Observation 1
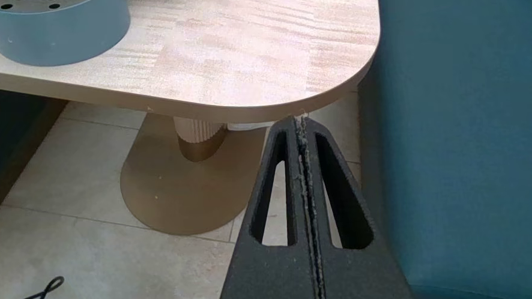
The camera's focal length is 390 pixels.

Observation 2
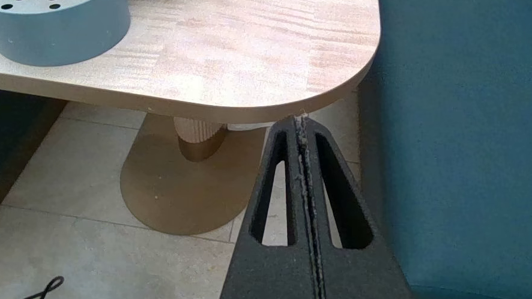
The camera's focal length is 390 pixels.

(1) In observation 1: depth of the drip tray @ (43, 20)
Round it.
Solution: 11 inches
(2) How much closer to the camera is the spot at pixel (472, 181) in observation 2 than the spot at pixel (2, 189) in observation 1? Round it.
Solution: 13 inches
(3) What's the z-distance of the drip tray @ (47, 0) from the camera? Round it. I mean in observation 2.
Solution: 12 inches
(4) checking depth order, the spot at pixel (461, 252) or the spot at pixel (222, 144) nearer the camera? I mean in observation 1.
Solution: the spot at pixel (461, 252)
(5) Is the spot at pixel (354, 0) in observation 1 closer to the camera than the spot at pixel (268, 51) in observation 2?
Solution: no
